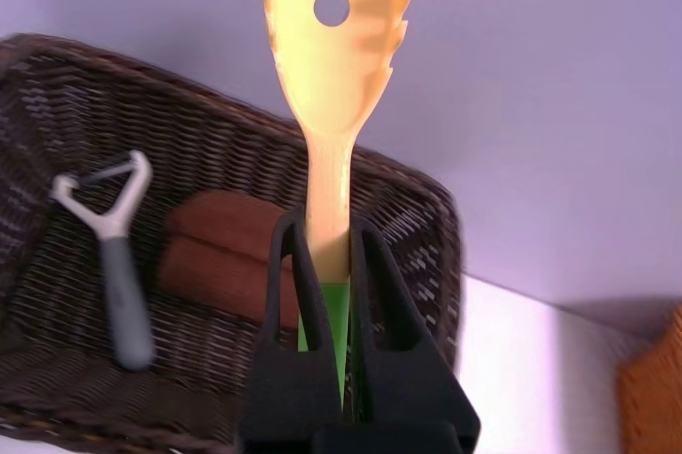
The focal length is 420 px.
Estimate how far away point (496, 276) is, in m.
0.381
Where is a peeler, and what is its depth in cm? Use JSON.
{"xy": [116, 246], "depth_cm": 27.5}
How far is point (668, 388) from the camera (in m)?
0.312
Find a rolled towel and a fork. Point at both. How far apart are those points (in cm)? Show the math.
Rolled towel: pixel (222, 252), depth ≈ 24.6 cm
Fork: pixel (333, 130), depth ≈ 12.2 cm
Gap across the image ≈ 6.7 cm
Depth gap = 24.6 − 12.2 = 12.4 cm
Total distance = √(gap across the image² + depth gap²) = √(6.7² + 12.4²) = 14.1 cm
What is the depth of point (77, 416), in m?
0.176
